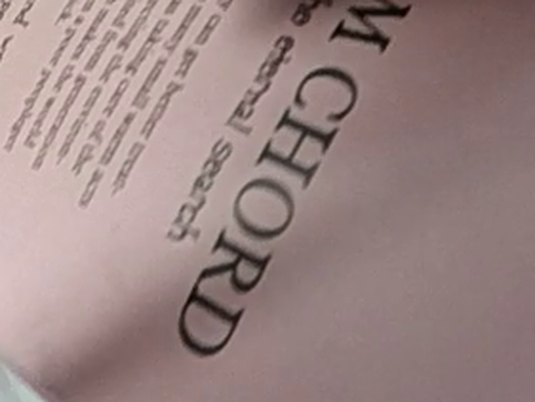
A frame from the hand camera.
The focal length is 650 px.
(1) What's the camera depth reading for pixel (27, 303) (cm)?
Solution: Approximately 12.0 cm.
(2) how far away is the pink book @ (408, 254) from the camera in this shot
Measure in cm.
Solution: Approximately 9.5 cm.
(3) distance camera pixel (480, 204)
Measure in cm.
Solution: Approximately 9.1 cm.
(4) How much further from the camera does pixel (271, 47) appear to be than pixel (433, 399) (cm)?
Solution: Approximately 2.0 cm.
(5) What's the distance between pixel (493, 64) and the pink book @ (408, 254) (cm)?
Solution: Approximately 3.2 cm.
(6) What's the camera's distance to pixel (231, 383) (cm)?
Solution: Approximately 10.2 cm.
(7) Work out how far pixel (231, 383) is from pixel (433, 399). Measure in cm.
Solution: Approximately 3.3 cm.
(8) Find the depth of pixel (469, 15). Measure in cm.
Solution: Approximately 9.7 cm.
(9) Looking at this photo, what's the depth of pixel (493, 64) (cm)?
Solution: Approximately 9.4 cm.
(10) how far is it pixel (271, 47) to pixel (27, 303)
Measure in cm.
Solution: Approximately 6.6 cm.
